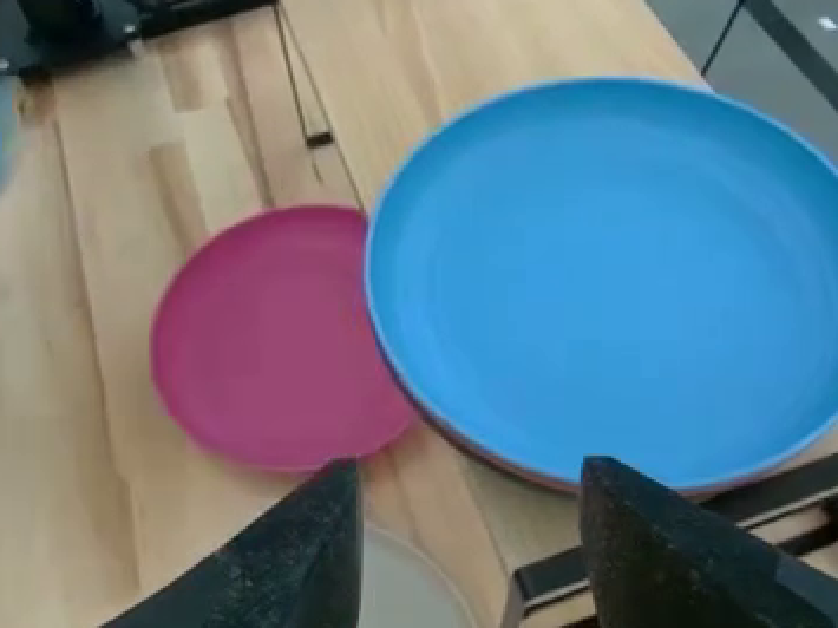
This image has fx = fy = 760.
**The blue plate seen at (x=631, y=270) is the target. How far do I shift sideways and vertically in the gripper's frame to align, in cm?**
8.7 right, 2.8 down

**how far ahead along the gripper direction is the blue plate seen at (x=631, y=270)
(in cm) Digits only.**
22.6

